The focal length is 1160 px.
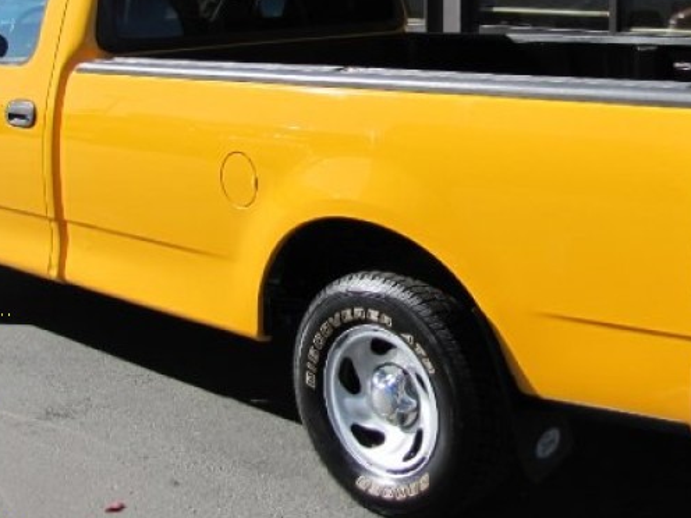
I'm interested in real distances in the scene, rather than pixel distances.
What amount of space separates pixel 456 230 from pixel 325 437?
0.96 metres

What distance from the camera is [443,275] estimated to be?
3.50 meters

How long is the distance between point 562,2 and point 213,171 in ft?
22.9

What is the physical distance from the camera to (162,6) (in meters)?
4.89

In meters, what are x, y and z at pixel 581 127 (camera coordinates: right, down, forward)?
(0.60, -0.33, 2.91)

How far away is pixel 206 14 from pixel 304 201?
1.74 meters

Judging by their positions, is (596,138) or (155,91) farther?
(155,91)

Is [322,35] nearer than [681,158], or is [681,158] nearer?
[681,158]

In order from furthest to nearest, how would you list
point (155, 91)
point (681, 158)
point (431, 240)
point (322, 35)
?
point (322, 35) > point (155, 91) > point (431, 240) > point (681, 158)

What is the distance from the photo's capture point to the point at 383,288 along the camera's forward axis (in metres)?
3.48

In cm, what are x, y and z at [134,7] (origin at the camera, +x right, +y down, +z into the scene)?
(-87, -103, 478)

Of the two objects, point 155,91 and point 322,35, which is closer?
point 155,91

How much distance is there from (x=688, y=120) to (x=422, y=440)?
1344mm

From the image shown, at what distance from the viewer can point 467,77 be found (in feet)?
10.4

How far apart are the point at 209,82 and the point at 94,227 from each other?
3.01ft

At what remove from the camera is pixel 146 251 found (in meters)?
4.34

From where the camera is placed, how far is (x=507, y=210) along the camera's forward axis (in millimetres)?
3092

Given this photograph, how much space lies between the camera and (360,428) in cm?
379

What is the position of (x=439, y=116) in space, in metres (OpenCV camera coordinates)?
(0.26, -0.40, 3.21)

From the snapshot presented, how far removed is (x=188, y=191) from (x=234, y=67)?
47 centimetres

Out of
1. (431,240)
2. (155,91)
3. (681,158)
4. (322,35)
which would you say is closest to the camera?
(681,158)

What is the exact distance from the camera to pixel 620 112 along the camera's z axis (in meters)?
2.85

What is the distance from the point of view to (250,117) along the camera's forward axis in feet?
12.4
